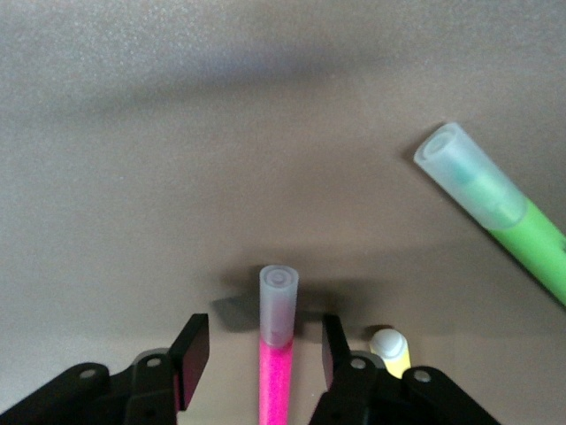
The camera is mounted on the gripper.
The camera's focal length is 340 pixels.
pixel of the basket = Not visible.
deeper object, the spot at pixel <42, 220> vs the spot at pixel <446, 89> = spot at pixel <42, 220>
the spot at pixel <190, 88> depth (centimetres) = 11.0
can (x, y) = Not visible.
